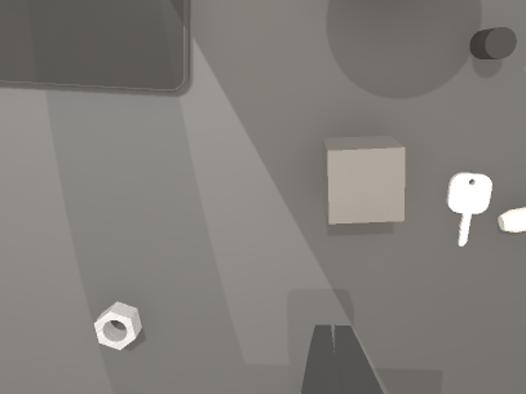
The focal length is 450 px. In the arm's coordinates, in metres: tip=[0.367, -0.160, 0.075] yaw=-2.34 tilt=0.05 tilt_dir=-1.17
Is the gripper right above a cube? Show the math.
Cube: pixel (363, 178)
Where the gripper would land: (309, 180)
Gap right in the picture ≈ 0.028 m
Gap up in the picture ≈ 0.013 m
Picture right, in the arm's axes = (cos(yaw), sin(yaw)) = (cos(-2.34), sin(-2.34)) = (-0.696, -0.718)
Picture up, in the arm's axes = (-sin(yaw), cos(yaw)) = (0.718, -0.696)
Move = gap right × picture right + gap up × picture up = 0.028 × (-0.696, -0.718) + 0.013 × (0.718, -0.696) = (-0.010, -0.029) m
Goal = tip + move = (0.367, -0.160) + (-0.010, -0.029) = (0.357, -0.189) m
Length of the move = √((-0.010)² + (-0.029)²) = 0.031 m
Lined up (within 0.02 m)? 0.031 ≥ 0.02, so no
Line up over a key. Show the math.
Key: pixel (468, 198)
Where the gripper would land: (309, 180)
Gap right in the picture ≈ 0.102 m
Gap up in the picture ≈ -0.009 m
Picture right, in the arm's axes = (cos(yaw), sin(yaw)) = (cos(-2.34), sin(-2.34)) = (-0.696, -0.718)
Picture up, in the arm's axes = (-sin(yaw), cos(yaw)) = (0.718, -0.696)
Move = gap right × picture right + gap up × picture up = 0.102 × (-0.696, -0.718) + (-0.009) × (0.718, -0.696) = (-0.077, -0.067) m
Goal = tip + move = (0.367, -0.160) + (-0.077, -0.067) = (0.290, -0.227) m
Length of the move = √((-0.077)² + (-0.067)²) = 0.102 m
Lined up before the move (within 0.02 m)? 0.102 ≥ 0.02, so no
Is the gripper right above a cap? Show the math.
Cap: pixel (493, 43)
Where the gripper would land: (309, 180)
Gap right in the picture ≈ 0.098 m
Gap up in the picture ≈ 0.086 m
Picture right, in the arm's axes = (cos(yaw), sin(yaw)) = (cos(-2.34), sin(-2.34)) = (-0.696, -0.718)
Picture up, in the arm's axes = (-sin(yaw), cos(yaw)) = (0.718, -0.696)
Move = gap right × picture right + gap up × picture up = 0.098 × (-0.696, -0.718) + 0.086 × (0.718, -0.696) = (-0.006, -0.130) m
Goal = tip + move = (0.367, -0.160) + (-0.006, -0.130) = (0.361, -0.290) m
Length of the move = √((-0.006)² + (-0.130)²) = 0.130 m
Lined up (within 0.02 m)? 0.130 ≥ 0.02, so no
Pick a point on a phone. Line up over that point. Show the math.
Phone: pixel (52, 16)
Where the gripper would land: (309, 180)
Gap right in the picture ≈ -0.153 m
Gap up in the picture ≈ 0.099 m
Picture right, in the arm's axes = (cos(yaw), sin(yaw)) = (cos(-2.34), sin(-2.34)) = (-0.696, -0.718)
Picture up, in the arm's axes = (-sin(yaw), cos(yaw)) = (0.718, -0.696)
Move = gap right × picture right + gap up × picture up = -0.153 × (-0.696, -0.718) + 0.099 × (0.718, -0.696) = (0.178, 0.041) m
Goal = tip + move = (0.367, -0.160) + (0.178, 0.041) = (0.545, -0.119) m
Length of the move = √(0.178² + 0.041²) = 0.183 m
Lined up before the move (within 0.02 m)? 0.183 ≥ 0.02, so no
